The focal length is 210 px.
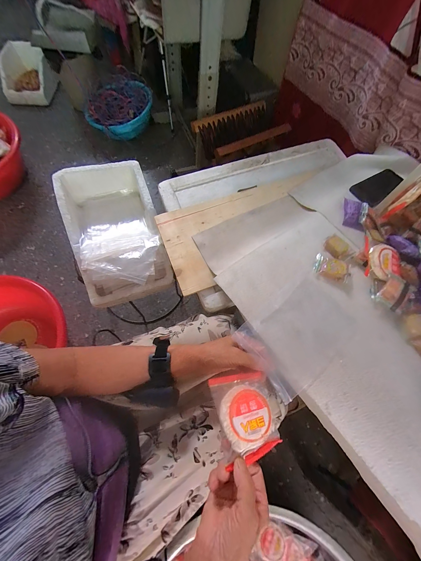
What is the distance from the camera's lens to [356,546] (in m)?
0.641

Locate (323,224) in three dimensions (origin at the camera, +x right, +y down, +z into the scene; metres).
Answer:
(0.259, -0.127, 0.487)

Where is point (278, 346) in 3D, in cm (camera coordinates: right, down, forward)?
(11.7, 11.5, 36.7)

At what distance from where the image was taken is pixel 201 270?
1.573ft

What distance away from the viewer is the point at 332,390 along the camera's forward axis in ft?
1.134

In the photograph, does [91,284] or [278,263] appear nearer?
[278,263]

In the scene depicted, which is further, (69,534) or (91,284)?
(91,284)

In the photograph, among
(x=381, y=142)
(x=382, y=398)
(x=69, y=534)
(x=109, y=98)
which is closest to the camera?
(x=69, y=534)

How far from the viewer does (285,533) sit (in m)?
0.582

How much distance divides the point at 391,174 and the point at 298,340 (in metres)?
0.577

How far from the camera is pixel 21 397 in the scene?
0.233m

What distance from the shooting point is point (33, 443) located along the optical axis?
241mm

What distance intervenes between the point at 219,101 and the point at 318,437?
1537 millimetres

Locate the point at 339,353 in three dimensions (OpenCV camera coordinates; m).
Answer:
(0.226, 0.127, 0.372)

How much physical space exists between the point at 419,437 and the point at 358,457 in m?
0.106

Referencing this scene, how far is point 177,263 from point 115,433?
0.326 metres

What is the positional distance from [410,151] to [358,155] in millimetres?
135

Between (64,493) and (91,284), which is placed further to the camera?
(91,284)

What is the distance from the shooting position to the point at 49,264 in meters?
0.860

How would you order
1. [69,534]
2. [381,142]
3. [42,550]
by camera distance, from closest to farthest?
[42,550], [69,534], [381,142]

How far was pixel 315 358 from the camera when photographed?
0.365m

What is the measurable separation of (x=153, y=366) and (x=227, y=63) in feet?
3.862

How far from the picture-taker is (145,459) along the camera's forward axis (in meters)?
0.356
